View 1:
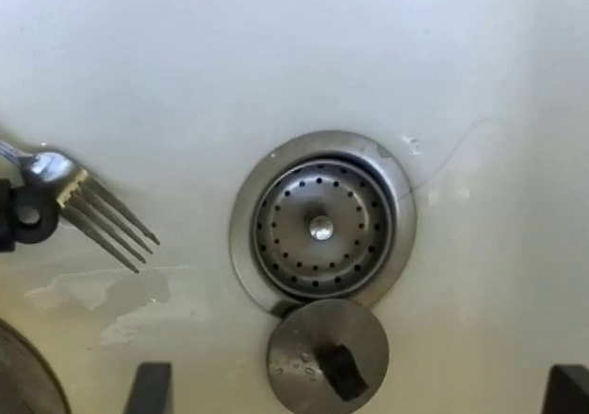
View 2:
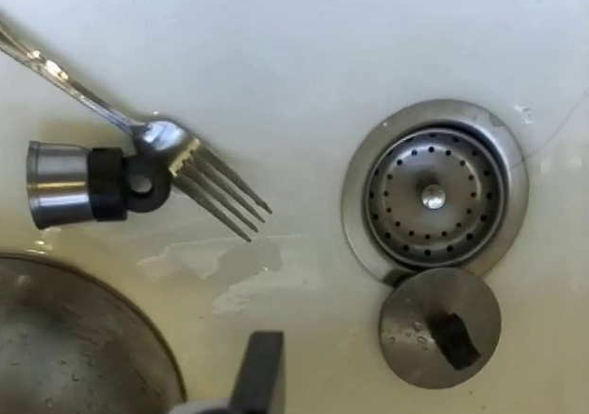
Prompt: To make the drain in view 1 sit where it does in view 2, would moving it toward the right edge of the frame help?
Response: Yes

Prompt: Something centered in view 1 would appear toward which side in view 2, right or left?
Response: Right

